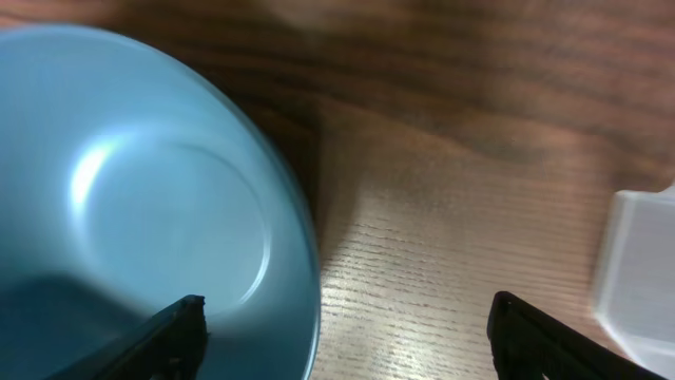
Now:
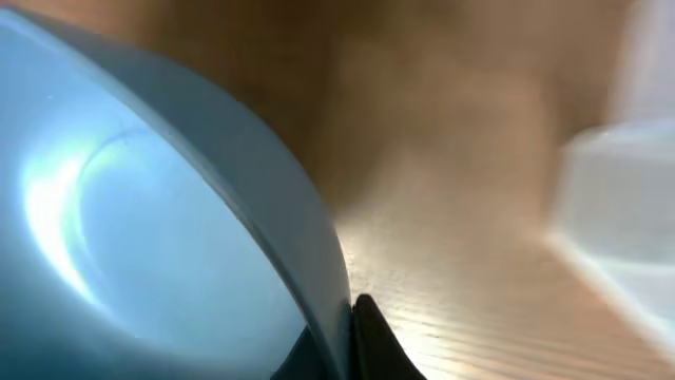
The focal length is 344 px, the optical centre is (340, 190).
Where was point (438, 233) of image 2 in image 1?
[449, 307]
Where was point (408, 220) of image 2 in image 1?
[411, 289]
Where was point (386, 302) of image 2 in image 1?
out of view
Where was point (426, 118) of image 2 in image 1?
[435, 161]
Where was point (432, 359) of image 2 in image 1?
out of view
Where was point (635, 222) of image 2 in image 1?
out of view
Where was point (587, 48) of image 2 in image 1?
[655, 69]
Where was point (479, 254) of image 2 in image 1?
hidden
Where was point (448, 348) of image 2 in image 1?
out of view
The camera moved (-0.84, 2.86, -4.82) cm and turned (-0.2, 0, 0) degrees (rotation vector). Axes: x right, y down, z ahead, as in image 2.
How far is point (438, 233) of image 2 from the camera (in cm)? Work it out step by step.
Same point in image 1: (449, 307)
Lens distortion: small
Without the rotation = (449, 307) rotated by (0.2, 0, 0) degrees = (449, 306)
Shift in y = 306 − 233 = 73 px
Pixels from centre = 306 − 190 = 116 px
Depth = (focal length × move down − pixels from centre × move ahead) ÷ shift = (344 × 2.86 − 116 × (-4.82)) ÷ 73 = (983.84 − (-559.12)) ÷ 73 = 1542.96 ÷ 73 = 21.1 cm
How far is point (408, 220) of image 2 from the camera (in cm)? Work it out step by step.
Same point in image 1: (411, 289)
Lens distortion: small
Without the rotation = (411, 289) rotated by (0.2, 0, 0) degrees = (411, 288)
Shift in y = 288 − 220 = 68 px
Pixels from centre = 288 − 190 = 98 px
Depth = (focal length × move down − pixels from centre × move ahead) ÷ shift = (344 × 2.86 − 98 × (-4.82)) ÷ 68 = (983.84 − (-472.36)) ÷ 68 = 1456.2 ÷ 68 = 21.4 cm
